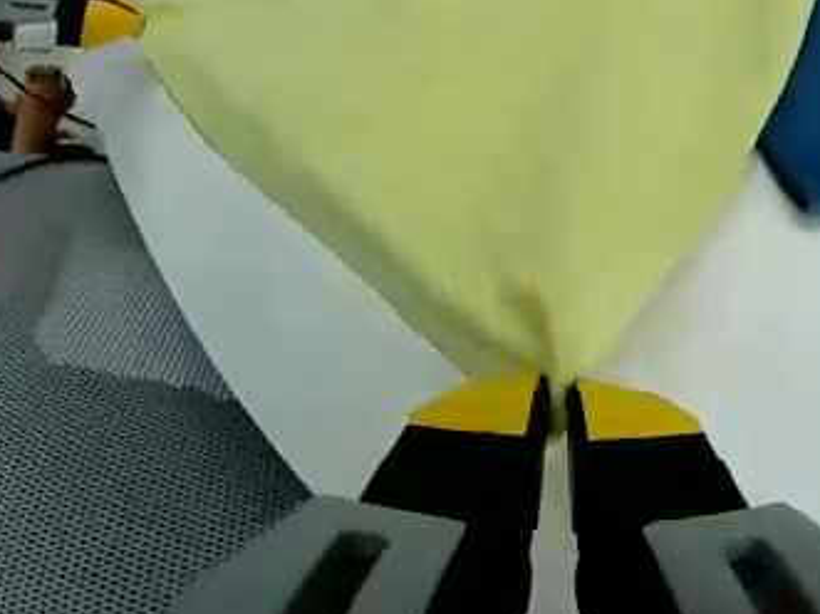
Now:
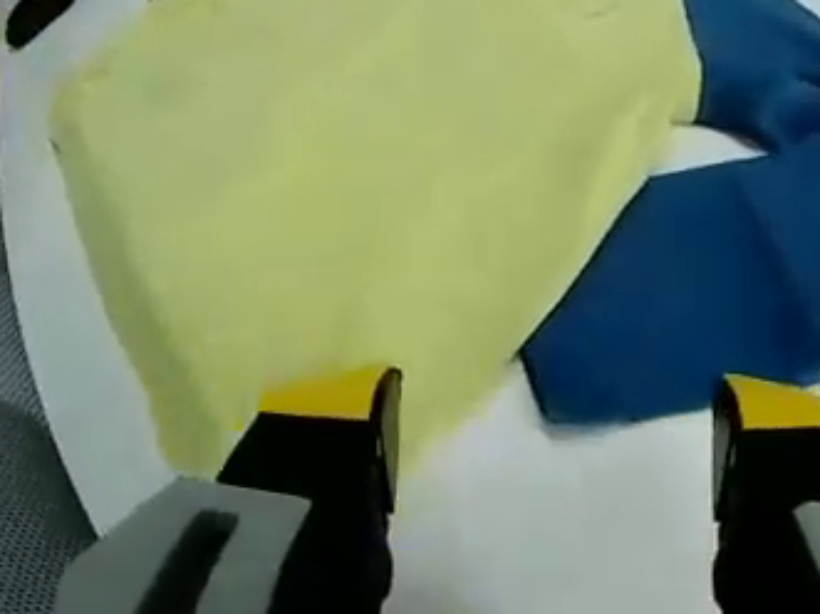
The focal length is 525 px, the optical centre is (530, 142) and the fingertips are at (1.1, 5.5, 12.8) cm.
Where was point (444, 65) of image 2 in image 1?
out of view
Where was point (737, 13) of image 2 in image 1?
out of view
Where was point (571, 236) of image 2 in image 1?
[772, 34]
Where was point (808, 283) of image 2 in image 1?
out of view
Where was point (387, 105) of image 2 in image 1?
out of view
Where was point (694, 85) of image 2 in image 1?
out of view
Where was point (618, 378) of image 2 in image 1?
out of view
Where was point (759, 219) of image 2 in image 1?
out of view
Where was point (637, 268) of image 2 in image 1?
out of view
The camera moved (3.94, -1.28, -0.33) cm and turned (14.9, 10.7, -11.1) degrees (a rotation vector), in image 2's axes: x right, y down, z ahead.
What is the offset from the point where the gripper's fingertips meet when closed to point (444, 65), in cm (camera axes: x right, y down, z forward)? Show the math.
In image 1: out of view, so can't triangulate
Depth by eye ≈ 24.6 cm
Right of the camera = (x - centre x) * depth / focal length = (444 - 530) * 24.6 / 525 = -4.0 cm
Down from the camera = (y - centre y) * depth / focal length = (65 - 142) * 24.6 / 525 = -3.6 cm
Offset = (right, down, depth) - fingertips = (-4.0, -3.6, 24.6) - (1.1, 5.5, 12.8) = (-5.1, -9.1, 11.8) cm
Between the fingers? no
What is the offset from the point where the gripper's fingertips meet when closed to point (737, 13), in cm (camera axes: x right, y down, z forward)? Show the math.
In image 1: out of view, so can't triangulate
Depth by eye ≈ 26.8 cm
Right of the camera ≈ 11.4 cm
Down from the camera ≈ -7.1 cm
Offset = (right, down, depth) - fingertips = (11.4, -7.1, 26.8) - (1.1, 5.5, 12.8) = (10.3, -12.6, 14.0) cm
Between the fingers? no
